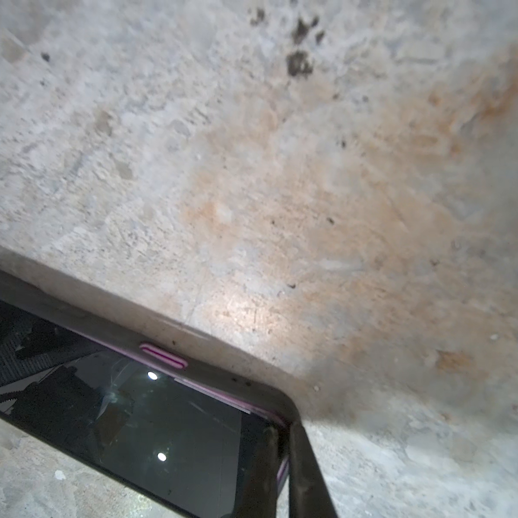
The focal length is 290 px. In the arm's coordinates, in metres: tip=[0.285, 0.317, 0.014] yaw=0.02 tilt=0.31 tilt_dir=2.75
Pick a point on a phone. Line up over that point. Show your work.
Phone: pixel (160, 419)
Spot straight below the gripper: (283, 416)
Gap right in the picture ≈ -0.044 m
Gap up in the picture ≈ -0.003 m
Picture right, in the arm's axes = (cos(yaw), sin(yaw)) = (cos(0.02), sin(0.02)) = (1.000, 0.020)
Picture up, in the arm's axes = (-sin(yaw), cos(yaw)) = (-0.020, 1.000)
Move = gap right × picture right + gap up × picture up = -0.044 × (1.000, 0.020) + (-0.003) × (-0.020, 1.000) = (-0.044, -0.004) m
Goal = tip + move = (0.285, 0.317) + (-0.044, -0.004) = (0.241, 0.313) m
Distance to move = √((-0.044)² + (-0.004)²) = 0.044 m
Lined up already (within 0.02 m)? 0.044 ≥ 0.02, so no
